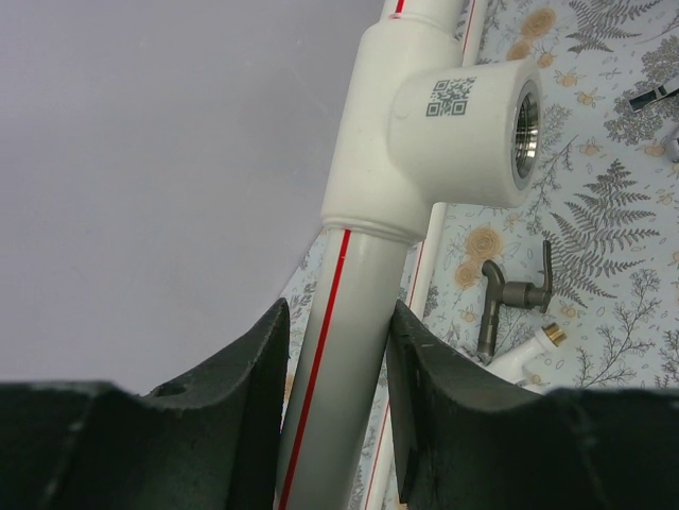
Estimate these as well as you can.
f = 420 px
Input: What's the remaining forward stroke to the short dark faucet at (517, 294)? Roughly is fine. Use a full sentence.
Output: The remaining forward travel before the fingers are even with the short dark faucet at (517, 294) is 172 millimetres.
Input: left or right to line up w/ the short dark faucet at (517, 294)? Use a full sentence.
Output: From the hand's current position, the short dark faucet at (517, 294) is to the right.
